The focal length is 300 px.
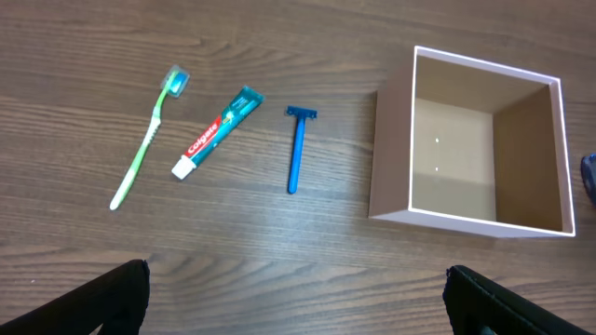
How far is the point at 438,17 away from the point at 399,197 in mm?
348

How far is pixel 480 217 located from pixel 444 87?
0.604 ft

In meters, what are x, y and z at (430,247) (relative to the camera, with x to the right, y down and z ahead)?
(0.170, 0.103, 0.389)

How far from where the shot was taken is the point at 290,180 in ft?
1.223

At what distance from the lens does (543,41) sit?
50.6cm

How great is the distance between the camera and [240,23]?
0.424 meters

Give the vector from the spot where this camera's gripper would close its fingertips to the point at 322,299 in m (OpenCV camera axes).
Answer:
(0.028, 0.120, 0.258)

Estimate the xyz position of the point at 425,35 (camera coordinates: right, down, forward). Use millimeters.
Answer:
(197, -208, 470)

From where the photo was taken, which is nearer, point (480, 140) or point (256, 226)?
point (256, 226)

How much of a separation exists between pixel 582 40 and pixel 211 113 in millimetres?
635

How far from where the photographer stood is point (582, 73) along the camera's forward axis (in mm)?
502

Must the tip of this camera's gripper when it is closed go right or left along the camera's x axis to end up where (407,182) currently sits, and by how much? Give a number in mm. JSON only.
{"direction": "right", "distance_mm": 107}

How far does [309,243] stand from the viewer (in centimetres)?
36.6

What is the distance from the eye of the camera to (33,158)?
1.115ft

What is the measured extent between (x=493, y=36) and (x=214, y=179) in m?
0.495

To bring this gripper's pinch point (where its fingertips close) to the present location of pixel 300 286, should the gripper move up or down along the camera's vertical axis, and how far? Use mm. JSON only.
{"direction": "down", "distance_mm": 104}

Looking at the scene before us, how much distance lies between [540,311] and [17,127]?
1.565ft

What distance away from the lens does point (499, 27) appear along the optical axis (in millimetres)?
498

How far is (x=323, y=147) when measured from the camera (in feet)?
1.307

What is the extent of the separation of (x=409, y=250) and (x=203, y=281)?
0.252m

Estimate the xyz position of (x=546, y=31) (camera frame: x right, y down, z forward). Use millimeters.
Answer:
(423, -235, 512)

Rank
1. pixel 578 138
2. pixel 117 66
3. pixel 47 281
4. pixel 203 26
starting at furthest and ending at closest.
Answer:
pixel 578 138
pixel 203 26
pixel 117 66
pixel 47 281

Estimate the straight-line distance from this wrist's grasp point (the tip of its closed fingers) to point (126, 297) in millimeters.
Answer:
49

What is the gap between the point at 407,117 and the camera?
1.054 feet

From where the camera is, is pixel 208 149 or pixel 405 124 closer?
pixel 405 124

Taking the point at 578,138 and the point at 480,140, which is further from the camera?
the point at 578,138

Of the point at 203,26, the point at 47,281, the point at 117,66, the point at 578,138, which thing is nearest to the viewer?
the point at 47,281
